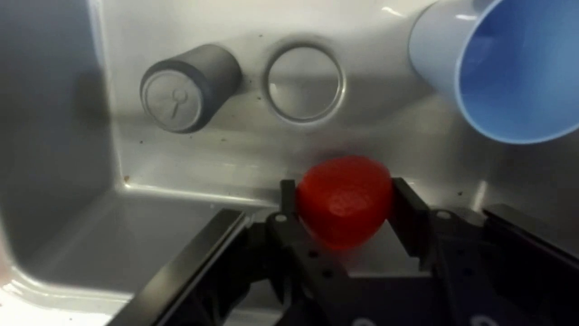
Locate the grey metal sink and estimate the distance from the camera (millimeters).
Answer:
[194, 167], 196 millimeters

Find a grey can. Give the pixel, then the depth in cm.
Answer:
(190, 90), 12.3 cm

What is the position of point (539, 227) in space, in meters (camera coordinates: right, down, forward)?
(0.088, 0.022, 0.117)

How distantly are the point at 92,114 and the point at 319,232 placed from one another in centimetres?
13.2

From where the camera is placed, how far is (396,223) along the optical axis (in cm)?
15.6

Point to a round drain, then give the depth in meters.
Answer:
(304, 83), 0.174 meters

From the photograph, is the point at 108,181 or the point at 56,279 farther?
the point at 108,181

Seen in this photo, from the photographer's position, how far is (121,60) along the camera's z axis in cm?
17.4

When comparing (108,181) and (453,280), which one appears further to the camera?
(108,181)

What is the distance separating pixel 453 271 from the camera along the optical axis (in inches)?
3.46

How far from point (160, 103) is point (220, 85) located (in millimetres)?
28

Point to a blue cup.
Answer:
[511,77]

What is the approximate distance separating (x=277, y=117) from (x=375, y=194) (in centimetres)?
6.8

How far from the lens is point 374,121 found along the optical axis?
0.18 m

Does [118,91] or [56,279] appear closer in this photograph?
[56,279]

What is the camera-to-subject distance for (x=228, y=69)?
0.515 ft

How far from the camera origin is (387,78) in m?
0.17

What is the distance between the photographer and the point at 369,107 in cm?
17.7

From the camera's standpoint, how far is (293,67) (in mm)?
171

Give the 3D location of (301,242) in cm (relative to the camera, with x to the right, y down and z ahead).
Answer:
(0.4, 2.4, 10.1)

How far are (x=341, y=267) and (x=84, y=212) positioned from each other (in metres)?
0.15
